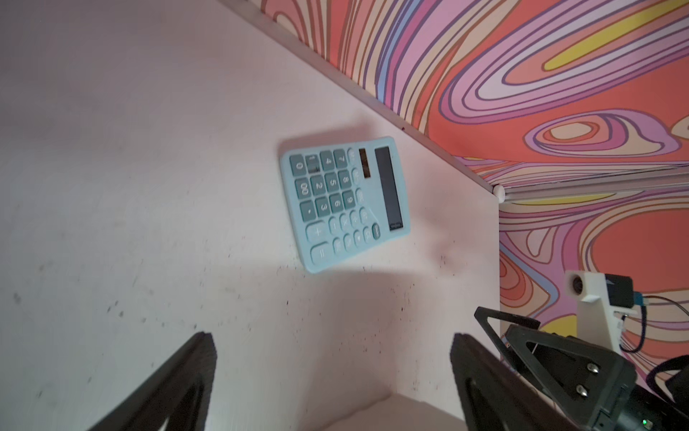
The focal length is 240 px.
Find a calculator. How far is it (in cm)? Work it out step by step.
Position in the image: (345, 190)
Opposite edges: (335, 145), (358, 253)
Size in the image = √((358 - 335)² + (253 - 145)²) = 110 px
True size ≈ 11.6 cm
Distance from the camera = focal length × true size / size in the image = 240 × 11.6 / 110 = 25.3 cm
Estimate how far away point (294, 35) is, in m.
0.28
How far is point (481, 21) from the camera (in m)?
0.26
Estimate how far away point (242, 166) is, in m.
0.22
